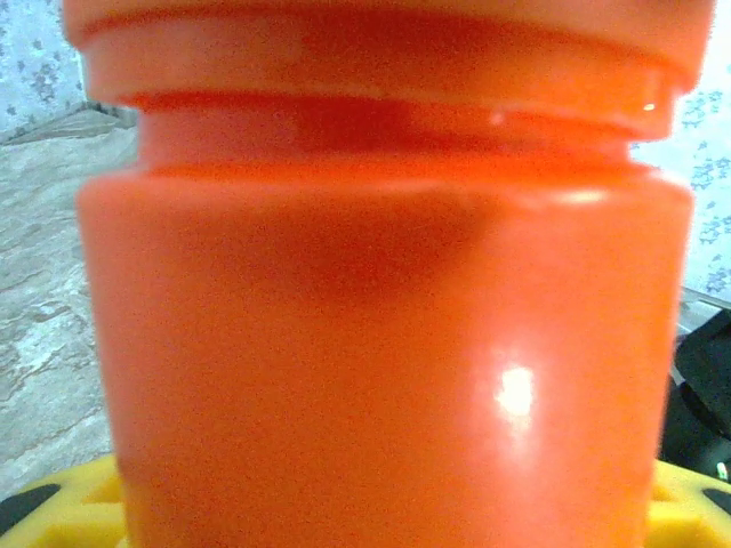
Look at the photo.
**Which of the surface at column 565, row 320 and the surface at column 16, row 144 is the camera farther from?**
surface at column 16, row 144

**camera to the surface at column 507, row 145 distance pls
I need it in cm.**
4.6

**depth of the surface at column 673, row 166
I need it in cm.**
55.4

**What's the distance to the surface at column 516, row 48 from the camera position? I need it in cm.**
4.2

